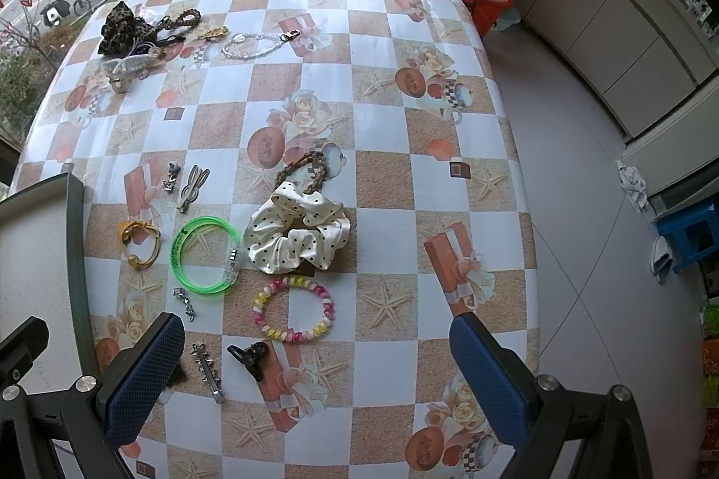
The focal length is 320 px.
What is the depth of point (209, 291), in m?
0.29
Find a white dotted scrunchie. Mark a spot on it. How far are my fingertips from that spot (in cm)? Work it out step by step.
Where the fingertips would meet: at (318, 313), depth ~ 12.9 cm
White dotted scrunchie: at (274, 252), depth ~ 28.5 cm
Forward = object depth - fingertip depth = 28.5 - 12.9 = 15.6 cm
Right of the fingertips ~ -3.9 cm
Down from the fingertips ~ -1.3 cm
Distance = sqrt(forward**2 + right**2 + down**2) = sqrt(15.6**2 + (-3.9)**2 + (-1.3)**2) = 16.1 cm
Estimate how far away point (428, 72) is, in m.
0.37
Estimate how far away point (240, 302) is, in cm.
29.4
